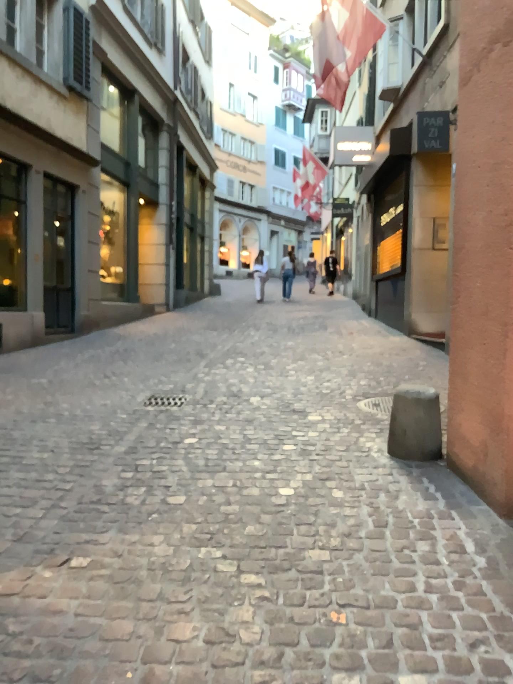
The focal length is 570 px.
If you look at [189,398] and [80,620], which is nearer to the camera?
[80,620]

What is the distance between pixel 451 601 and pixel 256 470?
144 cm

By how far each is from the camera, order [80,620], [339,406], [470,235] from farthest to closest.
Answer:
[339,406], [470,235], [80,620]

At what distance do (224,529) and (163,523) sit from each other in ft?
0.96

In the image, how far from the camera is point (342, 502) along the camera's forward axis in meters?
2.85

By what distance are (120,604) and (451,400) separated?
2.04 meters

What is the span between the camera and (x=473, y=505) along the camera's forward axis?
2801 millimetres

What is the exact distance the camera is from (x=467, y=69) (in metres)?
3.08

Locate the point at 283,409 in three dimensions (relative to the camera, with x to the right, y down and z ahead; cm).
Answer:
(22, 60, 464)

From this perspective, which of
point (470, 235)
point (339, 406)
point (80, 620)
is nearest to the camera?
point (80, 620)

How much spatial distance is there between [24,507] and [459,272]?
2535 millimetres

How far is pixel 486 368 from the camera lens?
291 centimetres

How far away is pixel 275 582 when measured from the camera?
2158 millimetres

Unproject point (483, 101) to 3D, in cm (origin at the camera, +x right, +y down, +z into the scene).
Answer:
(116, -118, 292)

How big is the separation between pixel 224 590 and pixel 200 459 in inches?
55.2

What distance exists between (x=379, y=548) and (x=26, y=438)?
2.47 m

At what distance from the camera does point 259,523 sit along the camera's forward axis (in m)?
2.63

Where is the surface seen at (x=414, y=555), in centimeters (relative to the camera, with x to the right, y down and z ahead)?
(65, 91, 235)

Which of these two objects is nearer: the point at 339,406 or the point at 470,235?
the point at 470,235

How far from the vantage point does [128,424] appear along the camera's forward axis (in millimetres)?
4156

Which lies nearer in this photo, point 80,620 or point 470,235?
point 80,620

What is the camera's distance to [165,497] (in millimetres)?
2939

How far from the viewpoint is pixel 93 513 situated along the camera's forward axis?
2754 mm
